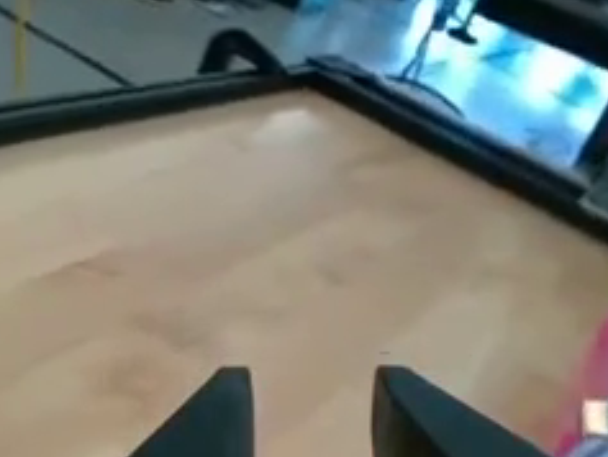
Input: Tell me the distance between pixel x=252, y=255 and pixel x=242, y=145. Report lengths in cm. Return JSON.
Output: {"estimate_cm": 17.0}
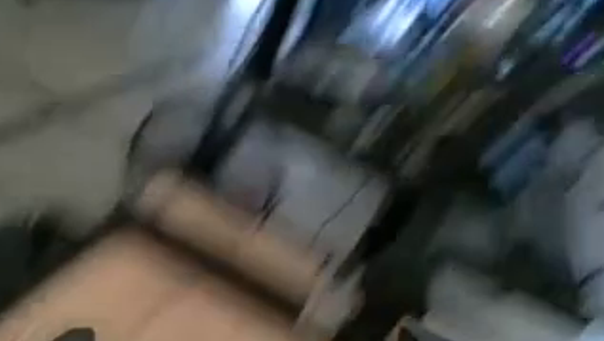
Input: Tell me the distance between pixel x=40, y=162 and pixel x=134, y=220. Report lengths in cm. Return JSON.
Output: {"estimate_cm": 171.5}
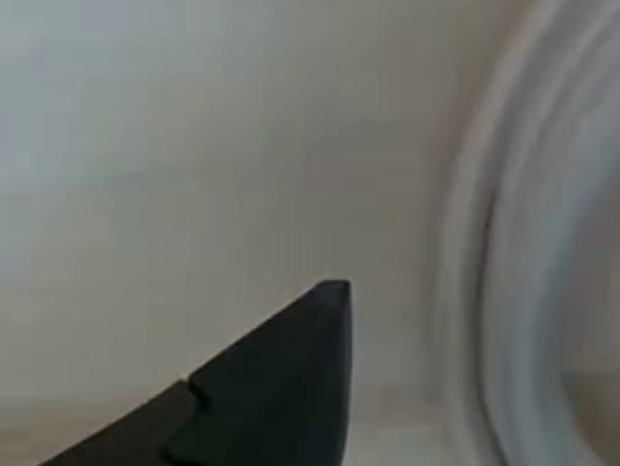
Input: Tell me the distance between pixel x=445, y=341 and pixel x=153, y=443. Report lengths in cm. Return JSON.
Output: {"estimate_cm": 6.4}
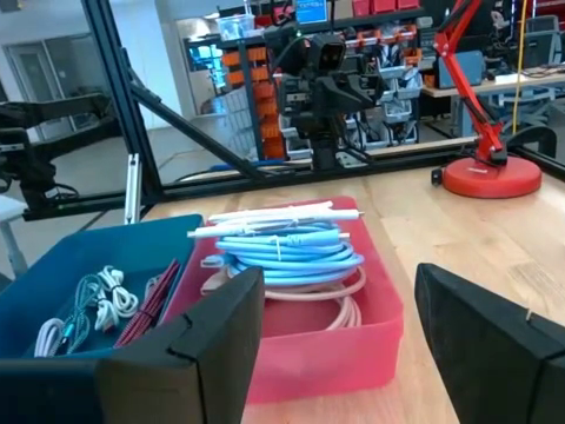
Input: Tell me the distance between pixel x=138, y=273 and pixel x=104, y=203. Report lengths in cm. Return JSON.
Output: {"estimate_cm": 35.6}
